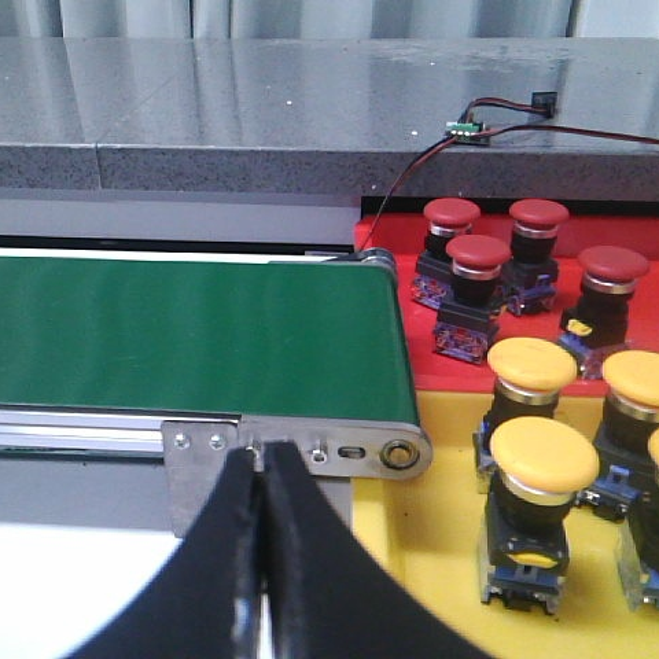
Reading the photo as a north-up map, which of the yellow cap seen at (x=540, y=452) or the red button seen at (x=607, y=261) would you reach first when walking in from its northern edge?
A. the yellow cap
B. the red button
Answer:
B
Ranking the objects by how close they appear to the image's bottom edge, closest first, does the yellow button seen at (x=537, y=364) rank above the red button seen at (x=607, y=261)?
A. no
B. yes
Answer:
B
